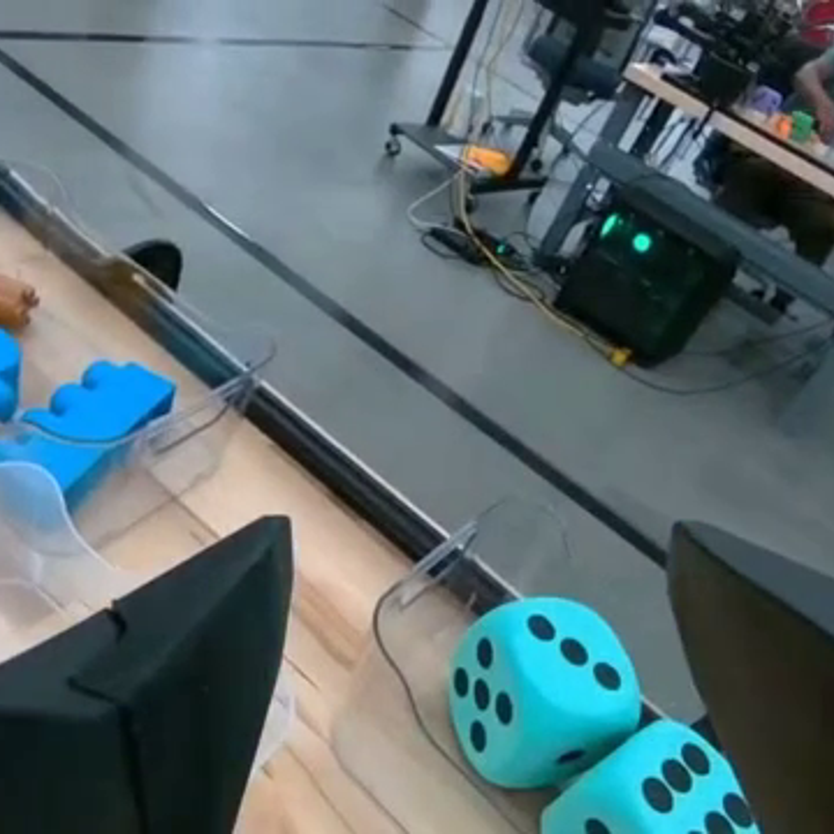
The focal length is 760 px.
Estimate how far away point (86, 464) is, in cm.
44.9
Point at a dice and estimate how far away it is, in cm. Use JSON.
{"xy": [543, 682], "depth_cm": 39.1}
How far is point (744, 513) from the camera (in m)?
2.40
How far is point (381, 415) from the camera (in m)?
2.10
